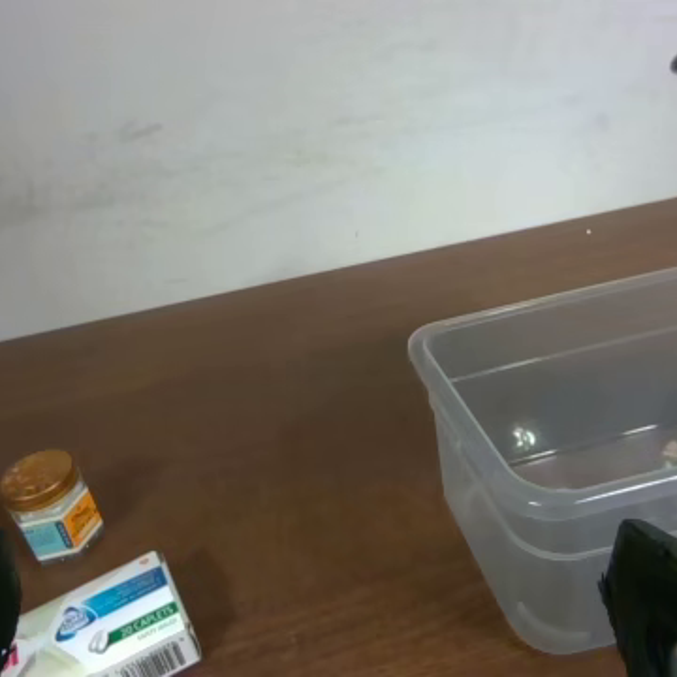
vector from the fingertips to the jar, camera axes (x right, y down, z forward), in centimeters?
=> (-14.0, 4.6, 21.8)
